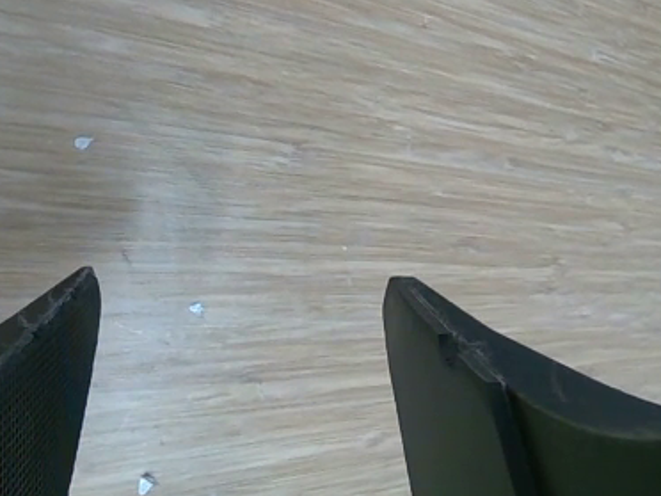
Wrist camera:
What depth would a depth sensor at the camera report for the spot at pixel (416, 0)? No need to be exact.
0.24 metres
Tell me how far into the scene the spot at pixel (500, 365) sits, measured from the camera. No need to be exact.
0.10 metres
Determine whether the spot at pixel (286, 315) or the spot at pixel (603, 326) is closer to the camera.
the spot at pixel (286, 315)
Tell me which of the spot at pixel (605, 34) and the spot at pixel (317, 205) is more distant from the lens.
the spot at pixel (605, 34)
Depth to the spot at pixel (324, 2), please. No need to be exact.
0.22 metres
Measure how far the spot at pixel (605, 34) and the spot at pixel (324, 2) are from each other. No need to be exact.
0.15 metres
